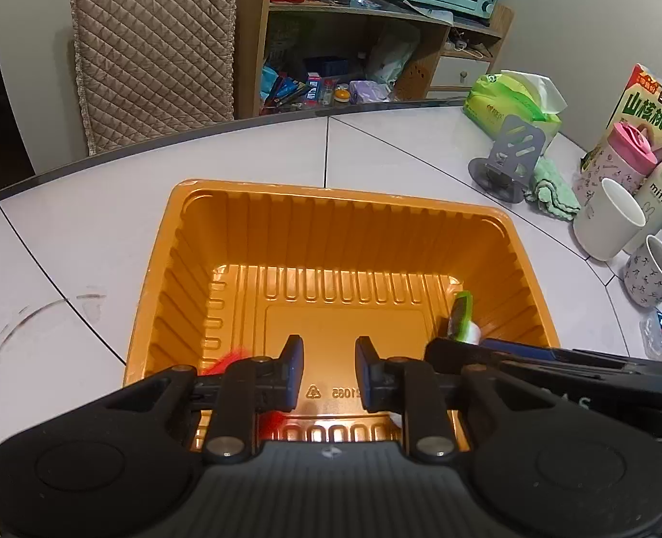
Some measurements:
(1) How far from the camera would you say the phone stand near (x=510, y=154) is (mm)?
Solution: 383 mm.
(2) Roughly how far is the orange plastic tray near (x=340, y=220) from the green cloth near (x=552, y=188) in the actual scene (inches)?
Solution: Close to 12.5 in.
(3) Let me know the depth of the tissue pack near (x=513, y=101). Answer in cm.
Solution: 45.6 cm from the camera.
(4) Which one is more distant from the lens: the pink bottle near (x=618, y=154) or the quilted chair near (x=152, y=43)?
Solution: That would be the quilted chair.
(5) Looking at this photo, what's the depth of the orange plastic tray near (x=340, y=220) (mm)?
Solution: The depth is 271 mm.
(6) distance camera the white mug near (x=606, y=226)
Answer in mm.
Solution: The white mug near (x=606, y=226) sits about 347 mm away.
